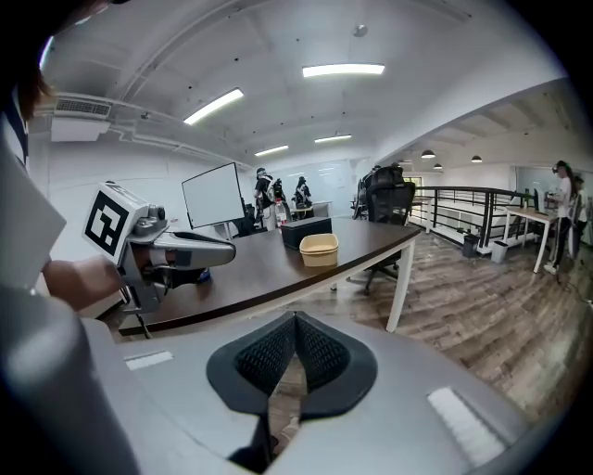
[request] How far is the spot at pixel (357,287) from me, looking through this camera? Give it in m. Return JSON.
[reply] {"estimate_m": 1.45}
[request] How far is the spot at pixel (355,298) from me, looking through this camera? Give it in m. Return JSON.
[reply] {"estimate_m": 1.29}
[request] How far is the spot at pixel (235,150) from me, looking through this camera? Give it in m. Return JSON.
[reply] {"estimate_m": 4.61}
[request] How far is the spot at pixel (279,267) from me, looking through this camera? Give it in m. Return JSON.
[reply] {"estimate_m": 0.45}
